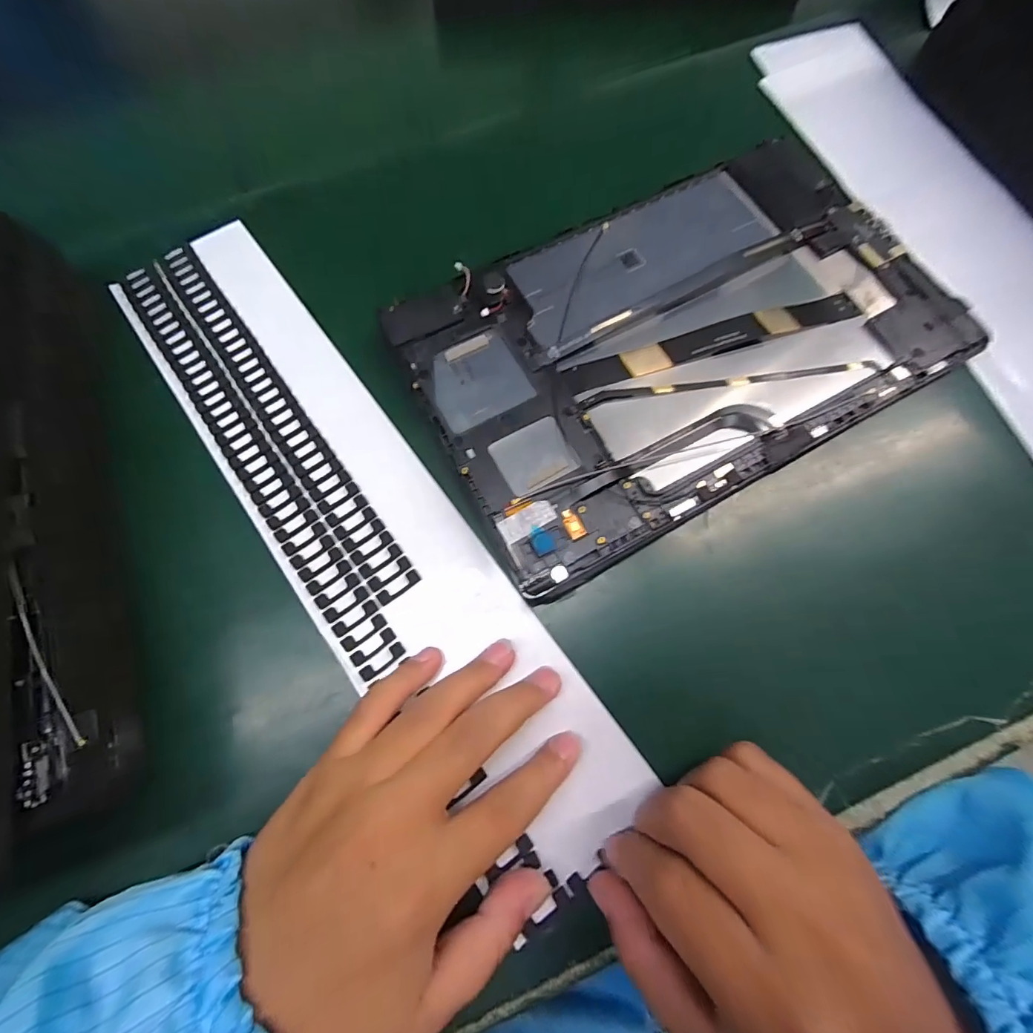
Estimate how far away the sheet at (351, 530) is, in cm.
21.2
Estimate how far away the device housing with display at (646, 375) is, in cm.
22.5
